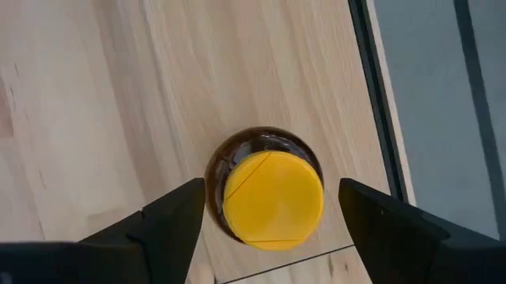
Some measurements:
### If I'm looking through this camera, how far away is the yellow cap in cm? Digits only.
12.2

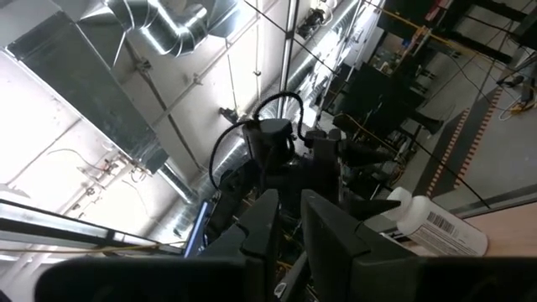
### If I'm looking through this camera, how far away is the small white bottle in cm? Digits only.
39.4

